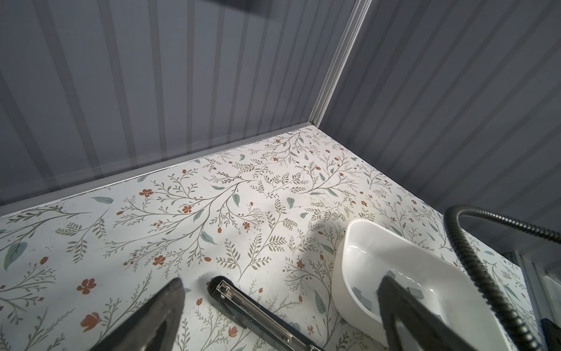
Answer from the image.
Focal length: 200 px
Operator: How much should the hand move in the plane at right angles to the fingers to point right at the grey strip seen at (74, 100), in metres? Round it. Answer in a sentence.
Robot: I'd say 0.29 metres to the left and 0.05 metres up.
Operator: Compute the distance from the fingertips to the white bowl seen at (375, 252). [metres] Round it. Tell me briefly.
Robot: Close to 0.36 metres.
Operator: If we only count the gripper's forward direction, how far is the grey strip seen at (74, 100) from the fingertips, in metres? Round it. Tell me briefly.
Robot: 0.24 metres along the approach axis.
